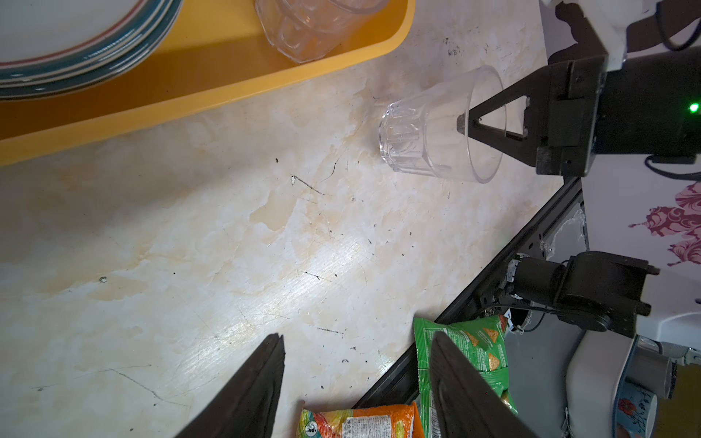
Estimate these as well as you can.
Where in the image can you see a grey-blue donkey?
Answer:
No grey-blue donkey in view, so I can't say.
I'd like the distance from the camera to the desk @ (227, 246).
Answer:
19.8 cm
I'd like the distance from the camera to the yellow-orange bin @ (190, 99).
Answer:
12.0 cm
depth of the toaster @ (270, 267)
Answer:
I can't see the toaster here.
